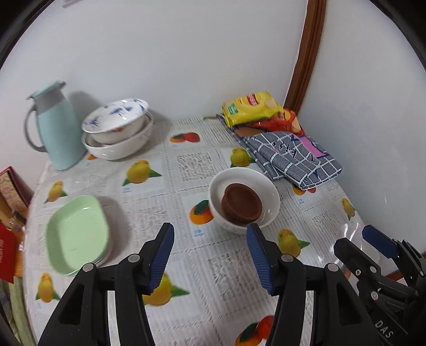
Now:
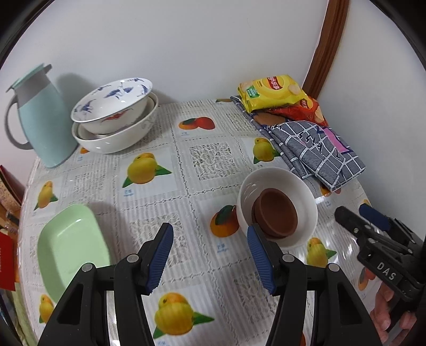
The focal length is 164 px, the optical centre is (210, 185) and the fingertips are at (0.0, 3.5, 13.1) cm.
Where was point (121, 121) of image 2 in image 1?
[123, 134]
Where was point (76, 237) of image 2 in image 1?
[82, 222]
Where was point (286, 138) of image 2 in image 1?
[258, 146]
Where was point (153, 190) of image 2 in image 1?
[146, 188]
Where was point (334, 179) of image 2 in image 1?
[306, 179]
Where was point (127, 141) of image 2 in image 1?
[127, 150]
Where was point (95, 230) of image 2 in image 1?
[99, 216]
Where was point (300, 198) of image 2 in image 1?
[265, 192]
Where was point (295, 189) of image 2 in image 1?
[261, 185]
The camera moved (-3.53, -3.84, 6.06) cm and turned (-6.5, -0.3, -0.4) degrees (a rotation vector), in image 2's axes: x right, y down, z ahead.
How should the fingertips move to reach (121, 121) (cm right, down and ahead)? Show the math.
Match in image 1: (123, 134)
Lens distortion: too large to triangulate
Depth by eye ~ 23.7 cm
Right of the camera ~ -15.2 cm
Down from the camera ~ -10.9 cm
Offset = (right, down, depth) - fingertips = (-15.2, -10.9, 23.7) - (0.0, 3.5, 13.1) = (-15.2, -14.4, 10.6) cm
Between the fingers? no
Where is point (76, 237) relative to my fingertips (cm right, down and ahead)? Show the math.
Match in image 1: (82, 222)
Lens distortion: too large to triangulate
Depth by eye ~ 17.7 cm
Right of the camera ~ -20.2 cm
Down from the camera ~ 7.8 cm
Offset = (right, down, depth) - fingertips = (-20.2, 7.8, 17.7) - (0.0, 3.5, 13.1) = (-20.2, 4.3, 4.6) cm
Between the fingers? no
